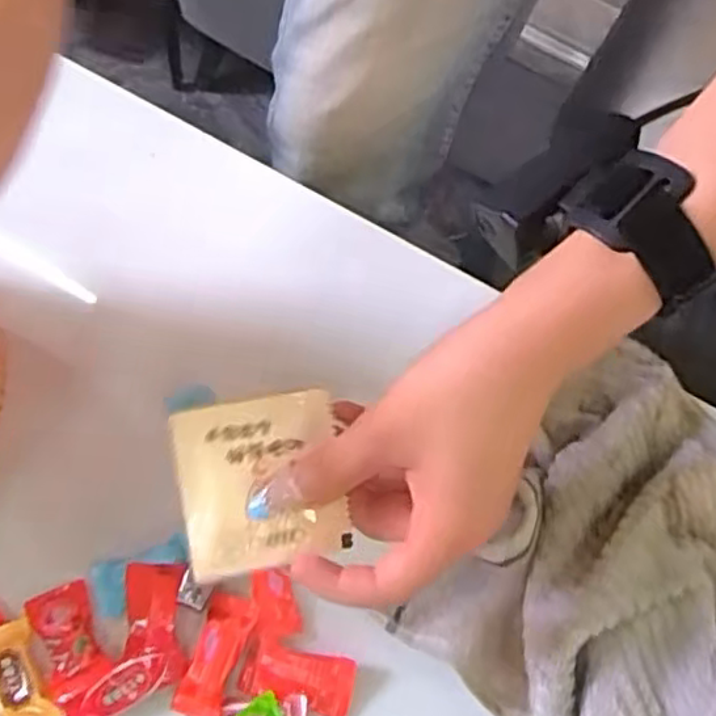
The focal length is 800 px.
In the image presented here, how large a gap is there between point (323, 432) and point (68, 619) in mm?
159

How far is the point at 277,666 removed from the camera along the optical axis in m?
0.370

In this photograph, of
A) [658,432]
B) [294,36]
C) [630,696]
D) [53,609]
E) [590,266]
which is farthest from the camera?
[294,36]

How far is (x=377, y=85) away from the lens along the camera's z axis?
0.473 meters

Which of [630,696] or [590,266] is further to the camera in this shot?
[630,696]

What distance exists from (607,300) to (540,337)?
0.026 metres

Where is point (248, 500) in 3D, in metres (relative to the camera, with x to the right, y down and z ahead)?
(-0.042, 0.055, 0.308)

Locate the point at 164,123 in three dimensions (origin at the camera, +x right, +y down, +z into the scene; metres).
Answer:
(-0.120, -0.145, 0.489)

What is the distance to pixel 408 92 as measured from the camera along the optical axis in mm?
485

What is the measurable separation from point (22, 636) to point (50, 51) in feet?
0.839

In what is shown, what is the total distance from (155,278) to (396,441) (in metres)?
0.246

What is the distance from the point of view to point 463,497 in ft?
0.932

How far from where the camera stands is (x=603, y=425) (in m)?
0.400

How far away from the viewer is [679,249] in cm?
26.7

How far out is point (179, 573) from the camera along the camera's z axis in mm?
375

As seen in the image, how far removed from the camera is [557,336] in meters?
0.278

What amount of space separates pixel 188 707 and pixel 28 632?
0.268ft

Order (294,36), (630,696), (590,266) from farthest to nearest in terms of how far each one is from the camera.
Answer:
(294,36) > (630,696) > (590,266)

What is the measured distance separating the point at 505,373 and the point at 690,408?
0.196m

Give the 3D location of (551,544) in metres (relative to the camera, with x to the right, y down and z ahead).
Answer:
(0.088, 0.085, 0.365)

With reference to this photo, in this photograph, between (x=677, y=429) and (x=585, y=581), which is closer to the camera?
(x=585, y=581)

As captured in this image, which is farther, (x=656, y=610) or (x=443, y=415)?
(x=656, y=610)

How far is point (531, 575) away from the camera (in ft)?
1.197
